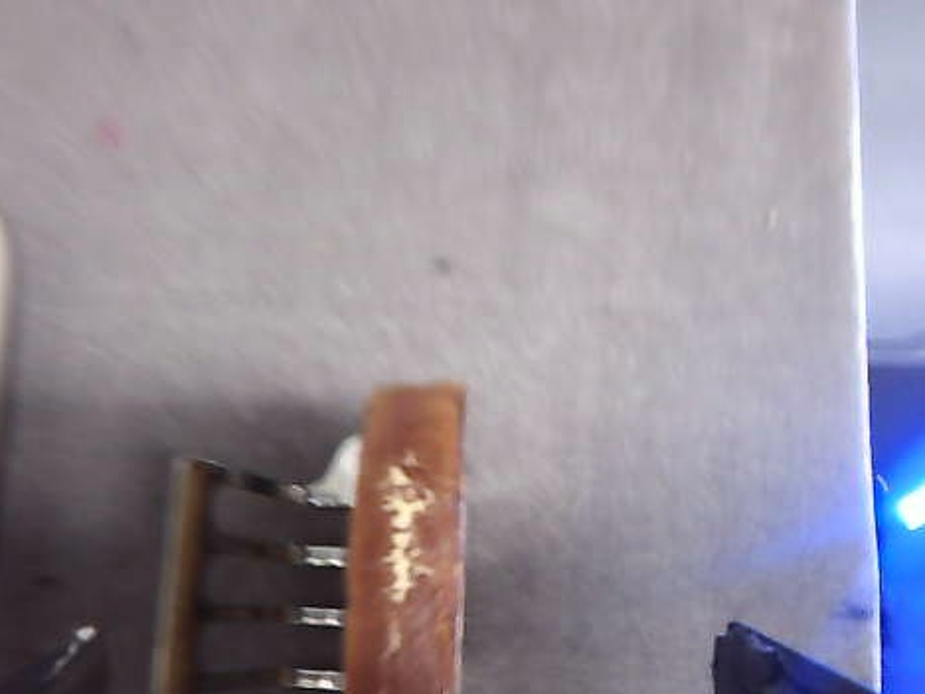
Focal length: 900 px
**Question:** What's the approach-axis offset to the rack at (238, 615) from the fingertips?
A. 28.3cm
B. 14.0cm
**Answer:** B. 14.0cm

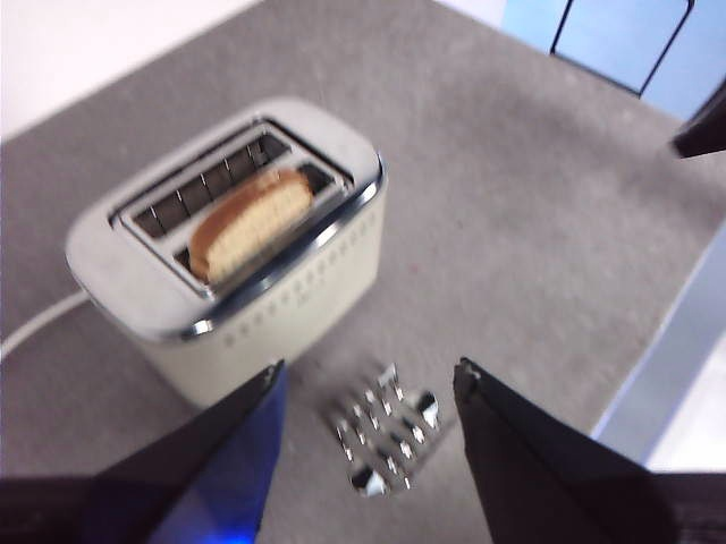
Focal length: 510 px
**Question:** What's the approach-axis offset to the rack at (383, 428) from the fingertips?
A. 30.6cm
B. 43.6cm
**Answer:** A. 30.6cm

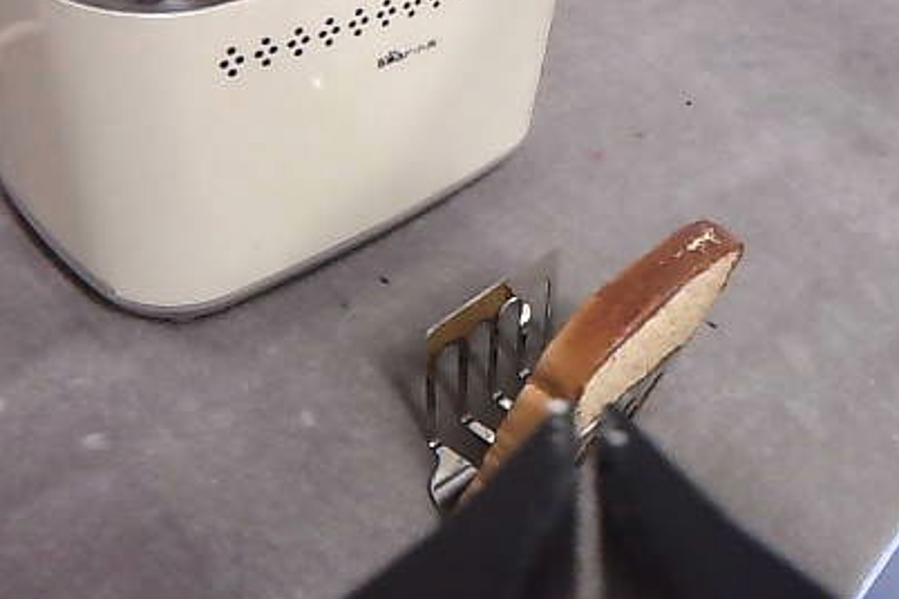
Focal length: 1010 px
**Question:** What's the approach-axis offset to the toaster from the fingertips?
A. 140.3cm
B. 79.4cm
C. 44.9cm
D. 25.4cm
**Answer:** D. 25.4cm

